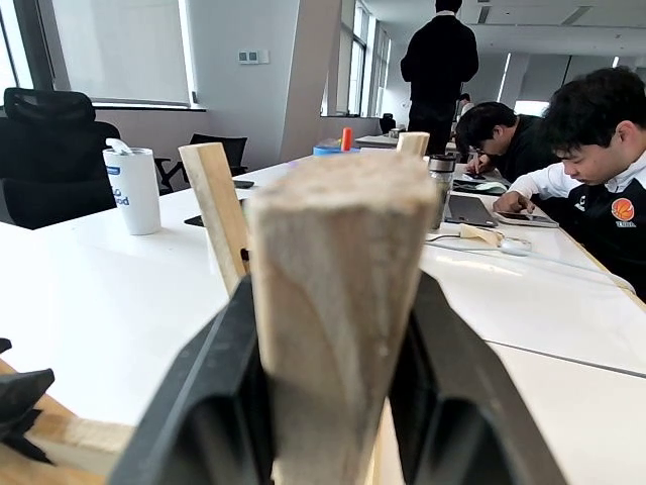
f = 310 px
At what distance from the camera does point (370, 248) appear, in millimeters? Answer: Around 54 mm
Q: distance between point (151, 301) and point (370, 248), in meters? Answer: Around 0.468 m
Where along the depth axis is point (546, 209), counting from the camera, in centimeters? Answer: Around 104.6 cm
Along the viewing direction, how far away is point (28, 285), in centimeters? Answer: Around 45.4 cm
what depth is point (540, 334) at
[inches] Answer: Around 16.3 in
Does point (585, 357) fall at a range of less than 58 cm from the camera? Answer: Yes
